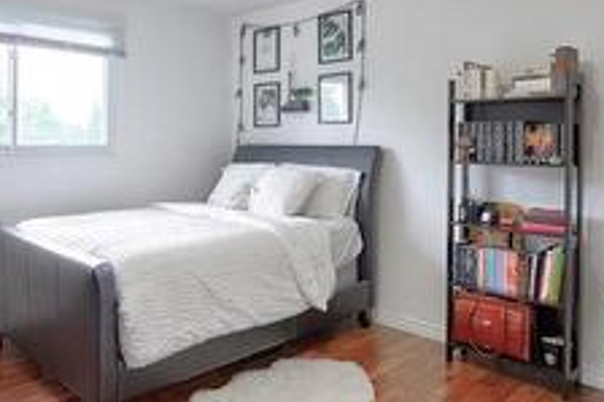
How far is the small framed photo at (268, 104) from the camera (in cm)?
423.8
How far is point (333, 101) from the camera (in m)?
3.756
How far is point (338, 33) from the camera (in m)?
3.752
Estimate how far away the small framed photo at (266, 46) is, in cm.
423.8
